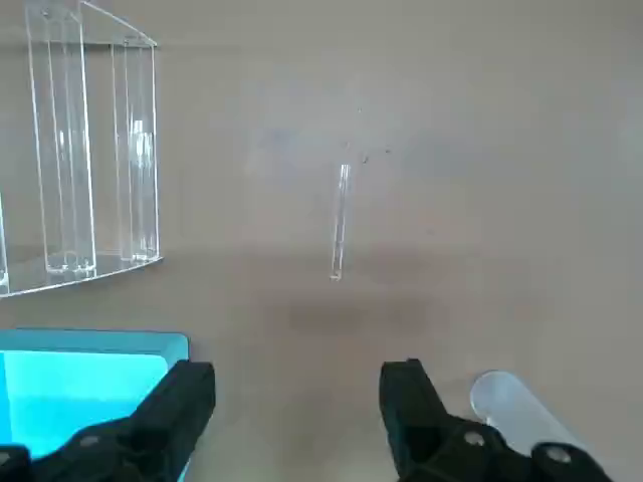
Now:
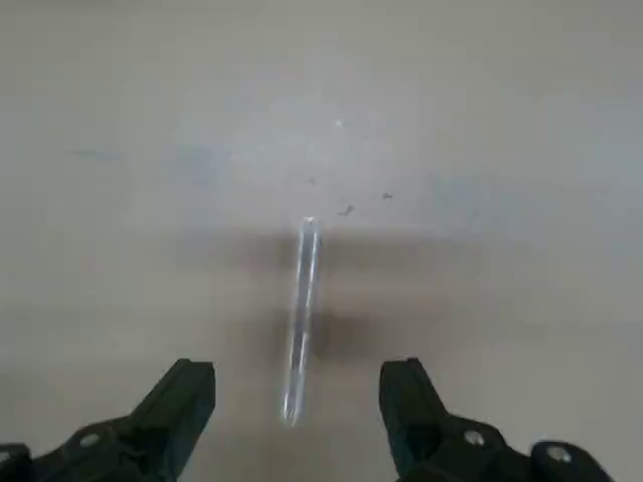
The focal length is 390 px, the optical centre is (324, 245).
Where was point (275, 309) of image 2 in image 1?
[327, 217]
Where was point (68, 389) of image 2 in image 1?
[213, 265]
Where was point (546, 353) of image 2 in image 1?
[481, 240]
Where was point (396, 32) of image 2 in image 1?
[391, 60]
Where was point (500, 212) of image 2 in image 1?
[452, 159]
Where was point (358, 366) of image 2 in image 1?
[373, 249]
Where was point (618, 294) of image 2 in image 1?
[522, 205]
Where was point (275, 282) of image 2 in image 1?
[327, 202]
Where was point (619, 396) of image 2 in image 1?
[524, 264]
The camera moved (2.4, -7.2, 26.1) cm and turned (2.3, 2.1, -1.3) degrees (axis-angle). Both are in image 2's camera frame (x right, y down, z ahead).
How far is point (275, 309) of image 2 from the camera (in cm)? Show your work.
In image 1: (327, 217)
Lens distortion: small
Without the rotation = (327, 217) rotated by (-2.3, -2.1, 1.3) degrees = (313, 233)
Shift in y = 233 - 309 = -76 px
Pixels from centre = 233 - 245 = -12 px
Depth = (focal length * move down - pixels from centre * move ahead) / shift = (390 * (-7.2) - (-12) * 26.1) / (-76) = (-2808 - (-313.2)) / (-76) = -2494.8 / (-76) = 32.8 cm
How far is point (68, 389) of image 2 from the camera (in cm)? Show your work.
In image 1: (213, 265)
Lens distortion: small
Without the rotation = (213, 265) rotated by (-2.3, -2.1, 1.3) degrees = (196, 278)
Shift in x = 196 - 68 = 128 px
Pixels from centre = 196 - 324 = -128 px
Depth = (focal length * move right - pixels from centre * move ahead) / shift = (390 * 2.4 - (-128) * 26.1) / 128 = (936 - (-3340.8)) / 128 = 4276.8 / 128 = 33.4 cm
